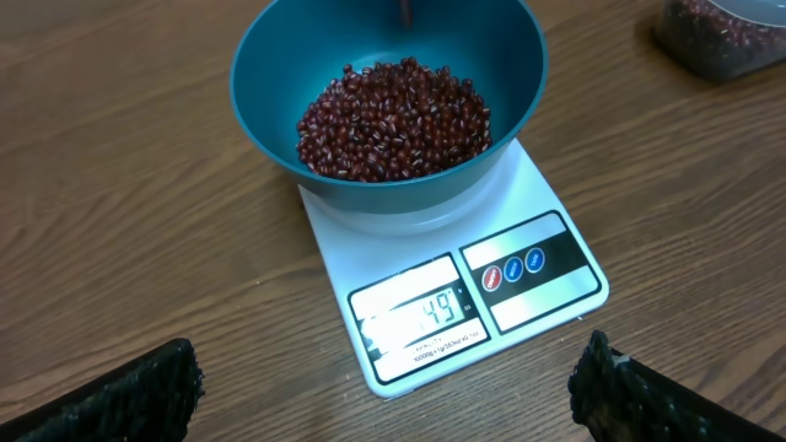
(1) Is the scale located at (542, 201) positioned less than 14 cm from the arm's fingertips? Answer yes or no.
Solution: No
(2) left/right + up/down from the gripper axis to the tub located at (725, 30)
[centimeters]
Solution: right 22.7, up 7.1
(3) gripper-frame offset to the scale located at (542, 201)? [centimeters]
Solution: right 9.4, down 2.7, forward 16.1
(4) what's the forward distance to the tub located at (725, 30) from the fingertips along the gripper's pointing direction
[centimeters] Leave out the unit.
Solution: 23.2
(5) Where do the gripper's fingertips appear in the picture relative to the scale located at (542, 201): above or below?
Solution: Below
